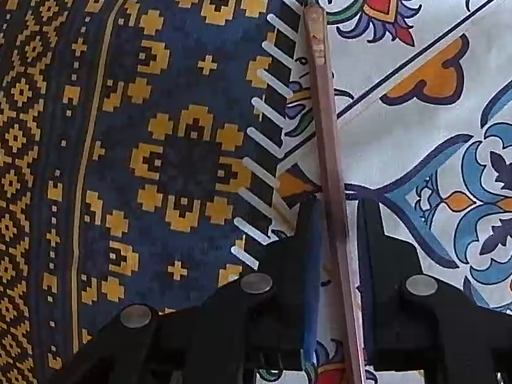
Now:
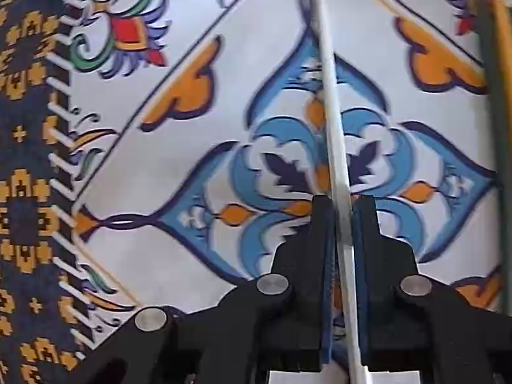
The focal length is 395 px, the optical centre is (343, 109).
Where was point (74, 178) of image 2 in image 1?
[285, 133]
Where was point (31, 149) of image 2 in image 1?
[223, 87]
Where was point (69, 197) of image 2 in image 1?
[274, 153]
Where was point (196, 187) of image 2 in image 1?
[429, 170]
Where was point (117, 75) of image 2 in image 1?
[359, 39]
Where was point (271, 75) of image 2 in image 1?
[506, 85]
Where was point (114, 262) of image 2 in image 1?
hidden
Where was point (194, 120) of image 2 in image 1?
[440, 106]
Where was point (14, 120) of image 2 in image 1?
[203, 46]
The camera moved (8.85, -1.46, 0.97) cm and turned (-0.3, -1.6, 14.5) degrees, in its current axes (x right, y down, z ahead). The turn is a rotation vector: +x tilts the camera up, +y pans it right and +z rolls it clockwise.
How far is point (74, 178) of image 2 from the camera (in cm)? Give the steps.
Same point in image 1: (285, 133)
Lens distortion: too large to triangulate
Depth by eye ≈ 12.2 cm
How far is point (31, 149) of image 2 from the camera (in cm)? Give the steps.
Same point in image 1: (223, 87)
Lens distortion: too large to triangulate
Depth by eye ≈ 12.2 cm
